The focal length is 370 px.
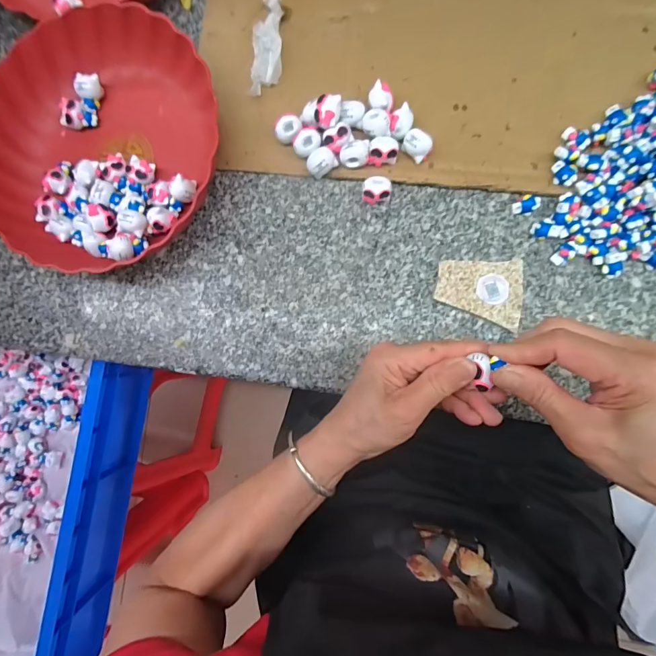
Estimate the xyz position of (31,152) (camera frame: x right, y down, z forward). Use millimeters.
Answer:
(-314, -186, 380)

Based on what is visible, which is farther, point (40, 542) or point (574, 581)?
point (40, 542)

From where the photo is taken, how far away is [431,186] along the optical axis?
14.00 inches

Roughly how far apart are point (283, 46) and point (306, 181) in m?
0.137

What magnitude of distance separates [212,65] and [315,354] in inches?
12.19

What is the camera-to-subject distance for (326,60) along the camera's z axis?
36.9 cm

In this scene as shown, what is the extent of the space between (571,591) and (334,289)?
0.368m

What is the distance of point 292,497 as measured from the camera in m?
0.281

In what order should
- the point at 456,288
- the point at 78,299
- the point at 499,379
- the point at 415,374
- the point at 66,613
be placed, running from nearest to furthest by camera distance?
the point at 499,379 < the point at 415,374 < the point at 456,288 < the point at 78,299 < the point at 66,613

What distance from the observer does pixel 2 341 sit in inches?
14.69

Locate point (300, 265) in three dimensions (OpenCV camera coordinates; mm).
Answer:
(-28, -60, 359)

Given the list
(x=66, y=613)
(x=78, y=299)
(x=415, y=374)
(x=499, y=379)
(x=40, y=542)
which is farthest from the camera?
(x=40, y=542)

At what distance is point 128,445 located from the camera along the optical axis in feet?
1.946

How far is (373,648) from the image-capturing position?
0.192 metres

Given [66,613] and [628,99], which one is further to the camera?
[66,613]

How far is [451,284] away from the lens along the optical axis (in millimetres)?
339

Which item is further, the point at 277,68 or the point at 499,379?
the point at 277,68

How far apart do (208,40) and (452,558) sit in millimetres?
525

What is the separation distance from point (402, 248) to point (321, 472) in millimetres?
210

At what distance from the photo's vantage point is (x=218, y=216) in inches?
14.52

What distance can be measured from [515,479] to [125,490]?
0.581 m

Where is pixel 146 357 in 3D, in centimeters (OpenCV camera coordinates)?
(-18.4, 3.0, 36.5)

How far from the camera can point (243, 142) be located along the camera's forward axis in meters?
0.368
